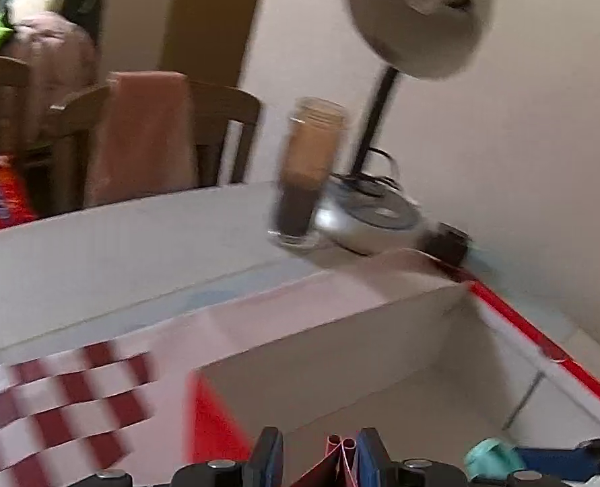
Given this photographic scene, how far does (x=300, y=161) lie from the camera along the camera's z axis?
1.863 ft

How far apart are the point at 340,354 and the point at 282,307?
0.499 feet

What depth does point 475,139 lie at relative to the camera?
2.563 ft

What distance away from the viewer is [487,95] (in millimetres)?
746

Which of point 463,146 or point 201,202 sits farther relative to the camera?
point 463,146

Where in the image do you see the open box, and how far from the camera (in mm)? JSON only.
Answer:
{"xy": [392, 342], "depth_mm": 418}

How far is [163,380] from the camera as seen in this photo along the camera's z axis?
1.334 ft

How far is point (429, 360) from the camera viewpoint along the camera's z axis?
0.475 m

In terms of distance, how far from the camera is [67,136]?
0.859 metres

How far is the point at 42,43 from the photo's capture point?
1.517 metres

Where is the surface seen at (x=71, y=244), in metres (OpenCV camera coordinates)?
(-0.254, -0.005, 0.525)

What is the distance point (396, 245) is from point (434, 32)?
297 millimetres

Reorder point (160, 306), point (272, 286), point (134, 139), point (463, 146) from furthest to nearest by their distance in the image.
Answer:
point (134, 139), point (463, 146), point (272, 286), point (160, 306)

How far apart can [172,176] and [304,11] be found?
45.0 centimetres

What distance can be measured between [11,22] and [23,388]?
1682 millimetres

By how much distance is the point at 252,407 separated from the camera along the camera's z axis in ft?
1.114

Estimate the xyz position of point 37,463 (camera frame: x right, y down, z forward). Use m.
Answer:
(-0.190, 0.149, 0.299)

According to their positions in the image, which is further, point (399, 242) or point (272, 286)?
point (399, 242)
